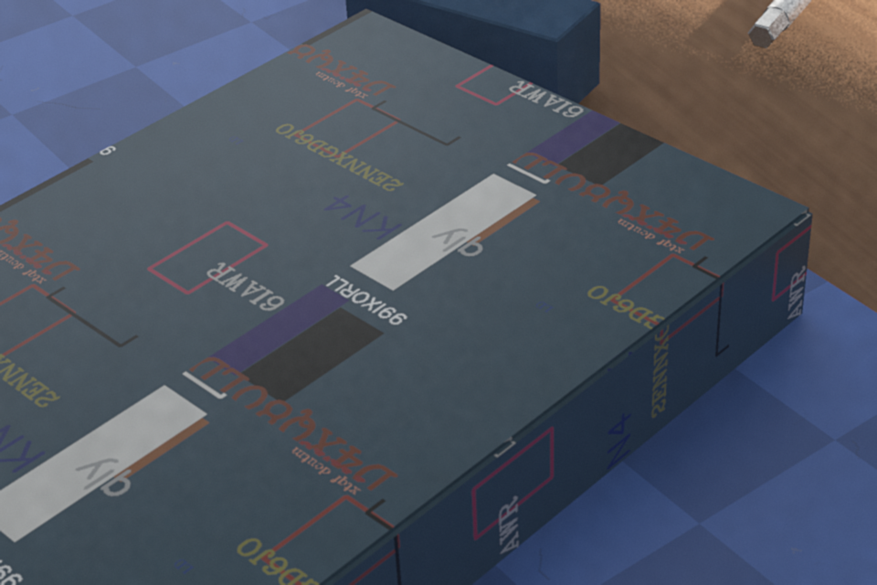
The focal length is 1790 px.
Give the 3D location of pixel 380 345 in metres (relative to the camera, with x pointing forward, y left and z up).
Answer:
(0.337, 0.011, -0.010)

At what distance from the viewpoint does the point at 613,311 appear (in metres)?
0.34

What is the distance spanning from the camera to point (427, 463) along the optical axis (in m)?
0.31

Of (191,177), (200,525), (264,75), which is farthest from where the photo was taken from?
(264,75)

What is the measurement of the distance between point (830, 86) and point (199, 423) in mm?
211

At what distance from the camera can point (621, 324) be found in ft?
1.11

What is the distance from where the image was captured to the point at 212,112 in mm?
404

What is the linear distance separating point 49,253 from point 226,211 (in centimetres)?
3.7

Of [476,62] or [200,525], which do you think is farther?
[476,62]

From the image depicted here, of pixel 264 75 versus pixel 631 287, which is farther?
pixel 264 75

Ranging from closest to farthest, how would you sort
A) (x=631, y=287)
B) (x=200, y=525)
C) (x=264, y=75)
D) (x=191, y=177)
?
(x=200, y=525), (x=631, y=287), (x=191, y=177), (x=264, y=75)

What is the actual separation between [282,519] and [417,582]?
27 mm

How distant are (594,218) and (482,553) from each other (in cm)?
7.9

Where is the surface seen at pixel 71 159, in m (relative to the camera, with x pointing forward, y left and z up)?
(0.441, 0.090, 0.033)

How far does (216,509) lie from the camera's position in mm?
305

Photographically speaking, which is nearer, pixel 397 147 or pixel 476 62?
pixel 397 147

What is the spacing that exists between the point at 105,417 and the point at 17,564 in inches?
1.46

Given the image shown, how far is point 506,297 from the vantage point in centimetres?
34.7

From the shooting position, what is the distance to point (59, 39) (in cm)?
48.8

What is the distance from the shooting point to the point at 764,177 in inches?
16.81

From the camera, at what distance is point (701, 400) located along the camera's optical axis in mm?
361

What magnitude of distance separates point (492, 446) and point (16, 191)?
169mm

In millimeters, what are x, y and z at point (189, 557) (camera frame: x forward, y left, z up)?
(296, 41, -44)
